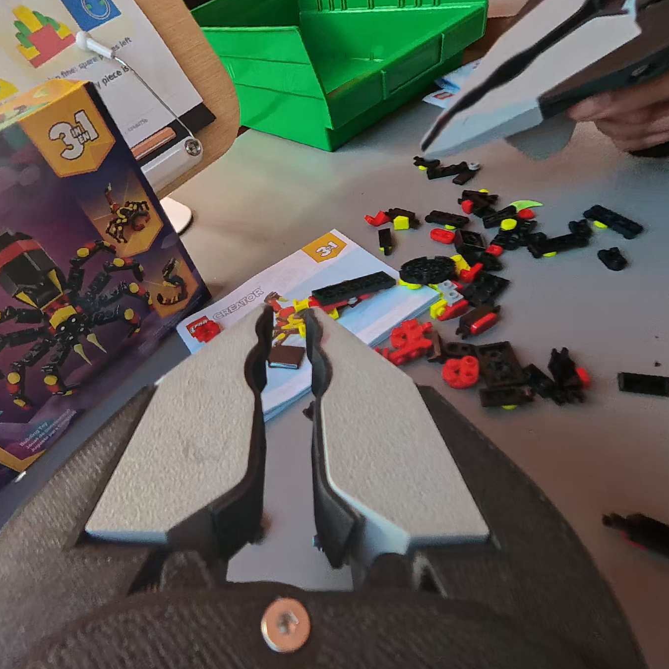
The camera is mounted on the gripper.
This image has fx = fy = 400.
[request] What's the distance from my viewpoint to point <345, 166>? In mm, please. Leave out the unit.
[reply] 364
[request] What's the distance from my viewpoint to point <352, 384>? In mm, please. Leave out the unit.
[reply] 96
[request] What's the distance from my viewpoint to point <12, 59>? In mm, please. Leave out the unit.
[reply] 227
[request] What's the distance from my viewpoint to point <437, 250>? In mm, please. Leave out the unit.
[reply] 268
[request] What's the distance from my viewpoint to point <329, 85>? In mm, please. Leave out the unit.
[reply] 502
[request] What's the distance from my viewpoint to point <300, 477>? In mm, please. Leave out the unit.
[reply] 182
